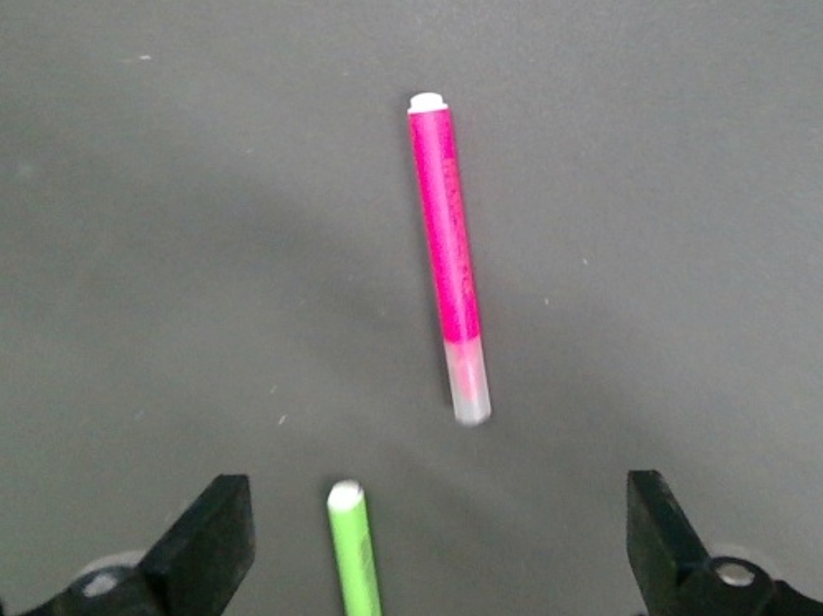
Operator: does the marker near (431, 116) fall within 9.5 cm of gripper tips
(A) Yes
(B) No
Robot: B
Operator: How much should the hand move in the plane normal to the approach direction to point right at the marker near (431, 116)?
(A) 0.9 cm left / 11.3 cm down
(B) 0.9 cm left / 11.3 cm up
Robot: B
